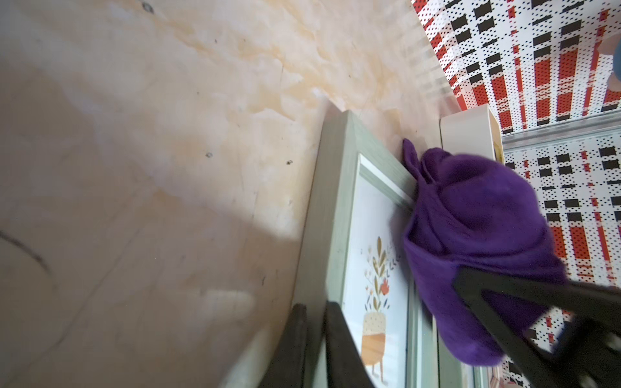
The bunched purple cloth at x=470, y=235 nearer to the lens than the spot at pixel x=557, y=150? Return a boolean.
true

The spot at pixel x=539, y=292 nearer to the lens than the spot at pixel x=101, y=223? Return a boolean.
false

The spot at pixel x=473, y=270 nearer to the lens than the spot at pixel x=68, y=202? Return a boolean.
false

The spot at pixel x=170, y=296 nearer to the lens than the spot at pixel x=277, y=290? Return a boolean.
true

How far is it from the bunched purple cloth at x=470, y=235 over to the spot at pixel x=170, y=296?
From the bunched purple cloth at x=470, y=235 to the spot at pixel x=170, y=296 it is 0.160 m.

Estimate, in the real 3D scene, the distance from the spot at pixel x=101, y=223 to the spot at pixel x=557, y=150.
In the real scene, the spot at pixel x=101, y=223 and the spot at pixel x=557, y=150 are separated by 0.901 m, point to point.

